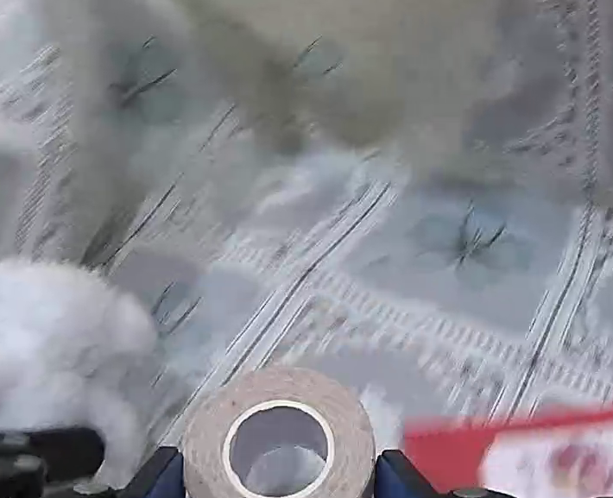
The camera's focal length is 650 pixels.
Which is farther from the spot the photo was taken from, the red-framed card near [578, 472] or pixel [254, 184]?
Answer: Pixel [254, 184]
In three-dimensional space, how far apart are the red-framed card near [578, 472] and pixel [377, 13]?
Answer: Approx. 22.2 cm
Could you check if pixel [377, 13] is closer to the camera than 10 cm? Return a boolean.
Answer: False
How far does pixel [279, 120] lie from the point of view of this shot?
Answer: Approx. 39.8 cm
What's the camera's distance to pixel [188, 135]?
Answer: Approx. 38.5 cm
